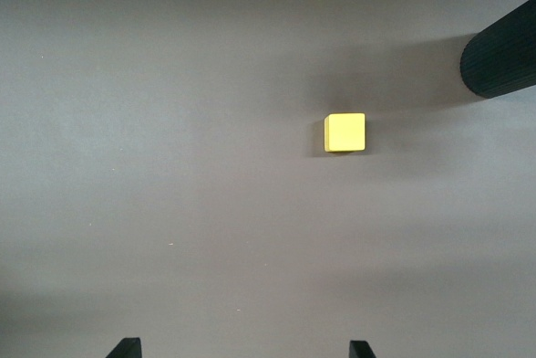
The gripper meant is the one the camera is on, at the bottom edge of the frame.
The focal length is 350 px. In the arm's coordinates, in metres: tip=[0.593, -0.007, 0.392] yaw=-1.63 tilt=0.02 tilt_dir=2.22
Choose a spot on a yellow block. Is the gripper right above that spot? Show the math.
Yellow block: pixel (344, 128)
Where the gripper would land: (266, 226)
Offset right in the image ≈ 0.111 m
Offset up in the image ≈ 0.142 m
Image right, in the arm's axes = (cos(yaw), sin(yaw)) = (cos(-1.63), sin(-1.63)) = (-0.059, -0.998)
Image up, in the arm's axes = (-sin(yaw), cos(yaw)) = (0.998, -0.059)
Move = offset right × image right + offset up × image up = 0.111 × (-0.059, -0.998) + 0.142 × (0.998, -0.059) = (0.135, -0.119) m
Target = tip + move = (0.593, -0.007) + (0.135, -0.119) = (0.728, -0.126) m
Length of the move = √(0.135² + (-0.119)²) = 0.180 m
Lined up (within 0.02 m)? 0.180 ≥ 0.02, so no
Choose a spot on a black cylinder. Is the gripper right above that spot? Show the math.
Black cylinder: pixel (516, 55)
Where the gripper would land: (266, 226)
Offset right in the image ≈ 0.291 m
Offset up in the image ≈ 0.212 m
Image right, in the arm's axes = (cos(yaw), sin(yaw)) = (cos(-1.63), sin(-1.63)) = (-0.059, -0.998)
Image up, in the arm's axes = (-sin(yaw), cos(yaw)) = (0.998, -0.059)
Move = offset right × image right + offset up × image up = 0.291 × (-0.059, -0.998) + 0.212 × (0.998, -0.059) = (0.194, -0.303) m
Target = tip + move = (0.593, -0.007) + (0.194, -0.303) = (0.787, -0.310) m
Length of the move = √(0.194² + (-0.303)²) = 0.360 m
Lined up (within 0.02 m)? 0.360 ≥ 0.02, so no
